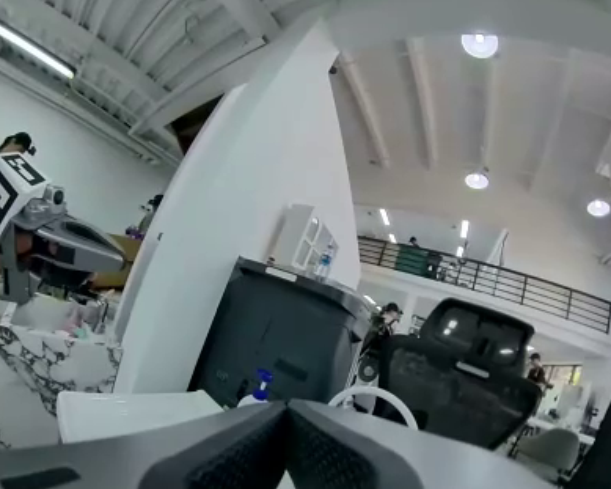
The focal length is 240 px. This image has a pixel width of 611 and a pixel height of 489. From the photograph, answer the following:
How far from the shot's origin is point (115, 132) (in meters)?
3.091

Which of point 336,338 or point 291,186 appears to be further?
point 291,186

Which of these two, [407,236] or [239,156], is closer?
[239,156]

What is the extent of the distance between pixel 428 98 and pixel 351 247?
144.25 inches

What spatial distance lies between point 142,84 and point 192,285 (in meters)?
2.756

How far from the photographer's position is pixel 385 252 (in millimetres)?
6563

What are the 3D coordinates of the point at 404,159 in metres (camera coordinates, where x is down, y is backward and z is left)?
(-2.252, -5.998, -2.573)

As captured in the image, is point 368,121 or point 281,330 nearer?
point 281,330

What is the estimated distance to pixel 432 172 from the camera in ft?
18.950

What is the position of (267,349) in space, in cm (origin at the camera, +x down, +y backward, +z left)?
(37.9, -78.9, 13.4)

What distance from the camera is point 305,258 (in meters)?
2.449

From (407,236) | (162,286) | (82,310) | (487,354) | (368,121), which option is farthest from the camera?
(407,236)

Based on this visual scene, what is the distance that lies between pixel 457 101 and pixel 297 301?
559.6 cm

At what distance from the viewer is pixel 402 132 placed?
563.9cm

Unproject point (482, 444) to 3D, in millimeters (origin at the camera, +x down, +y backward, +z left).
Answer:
(582, -483, -574)

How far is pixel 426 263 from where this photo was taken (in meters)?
5.969

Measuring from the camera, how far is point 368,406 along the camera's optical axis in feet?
2.934

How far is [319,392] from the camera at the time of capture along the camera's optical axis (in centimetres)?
70.9

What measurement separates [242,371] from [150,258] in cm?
116.6

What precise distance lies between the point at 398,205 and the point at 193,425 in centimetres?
658.5

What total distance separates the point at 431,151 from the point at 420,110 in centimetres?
101.0

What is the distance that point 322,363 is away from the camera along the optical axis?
737 mm

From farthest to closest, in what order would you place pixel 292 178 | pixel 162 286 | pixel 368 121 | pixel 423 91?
pixel 368 121 > pixel 423 91 > pixel 292 178 > pixel 162 286
